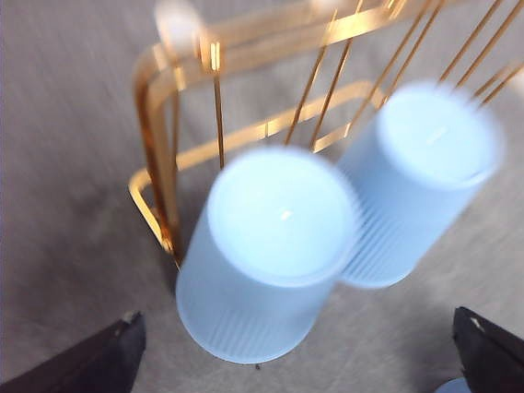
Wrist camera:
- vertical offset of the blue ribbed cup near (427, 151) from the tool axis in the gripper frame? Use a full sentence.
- It's 3.5cm up.
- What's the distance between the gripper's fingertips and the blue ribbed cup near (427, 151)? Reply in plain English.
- Distance from the fingertips to the blue ribbed cup near (427, 151): 10.4cm.
